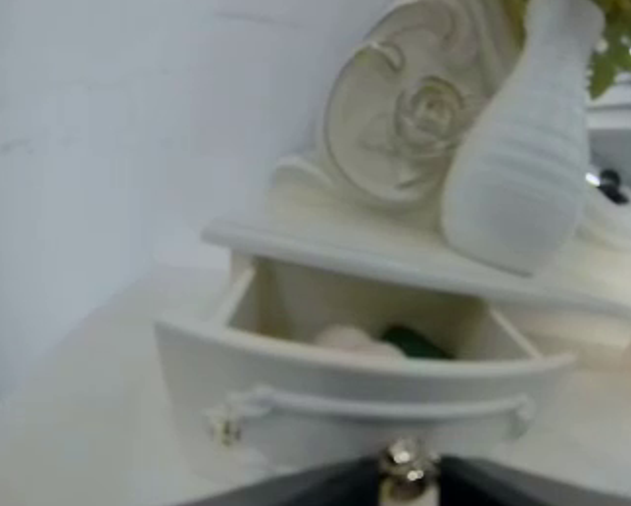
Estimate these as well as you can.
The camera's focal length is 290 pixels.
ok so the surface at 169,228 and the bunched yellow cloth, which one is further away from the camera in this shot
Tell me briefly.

I don't see the bunched yellow cloth anywhere in the frame.

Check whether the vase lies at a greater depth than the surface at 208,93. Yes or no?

No.

